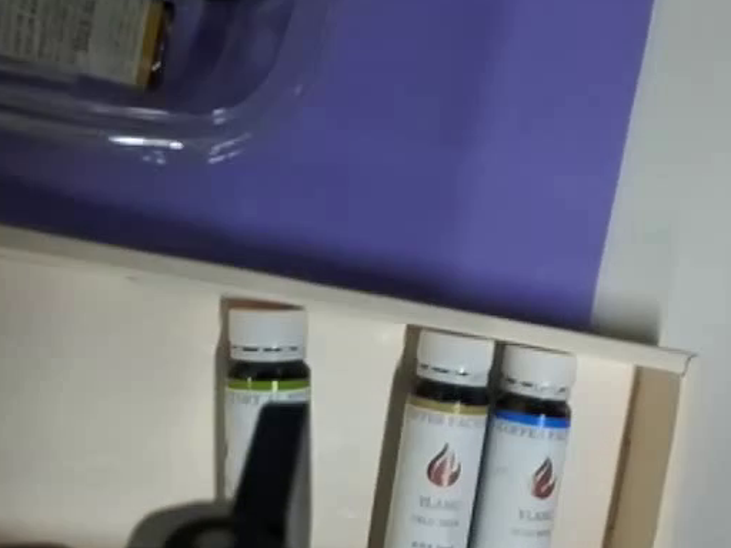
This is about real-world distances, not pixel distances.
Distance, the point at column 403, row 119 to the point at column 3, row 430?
roughly 5.6 in
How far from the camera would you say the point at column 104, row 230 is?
roughly 11.4 in
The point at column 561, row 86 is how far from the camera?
roughly 12.6 in
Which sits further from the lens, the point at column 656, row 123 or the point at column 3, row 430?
the point at column 656, row 123
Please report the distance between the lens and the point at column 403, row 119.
roughly 12.2 in
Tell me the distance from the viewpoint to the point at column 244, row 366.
roughly 11.3 in
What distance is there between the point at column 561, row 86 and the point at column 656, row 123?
roughly 1.3 in
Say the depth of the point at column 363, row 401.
roughly 12.1 in
